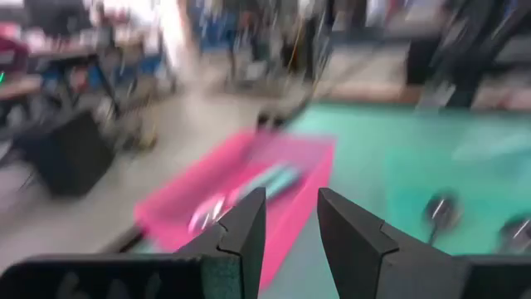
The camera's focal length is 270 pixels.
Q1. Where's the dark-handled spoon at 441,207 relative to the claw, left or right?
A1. right

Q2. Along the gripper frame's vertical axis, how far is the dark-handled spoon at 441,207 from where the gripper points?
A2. 124 mm down

